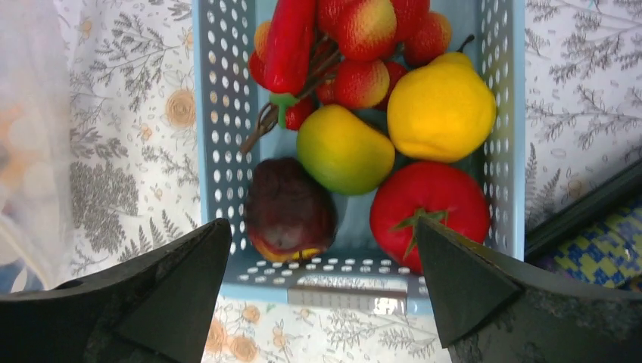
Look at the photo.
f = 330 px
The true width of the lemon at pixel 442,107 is 6.7 centimeters.
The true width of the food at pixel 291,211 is 6.8 centimeters.
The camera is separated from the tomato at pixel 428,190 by 21.6 centimeters.
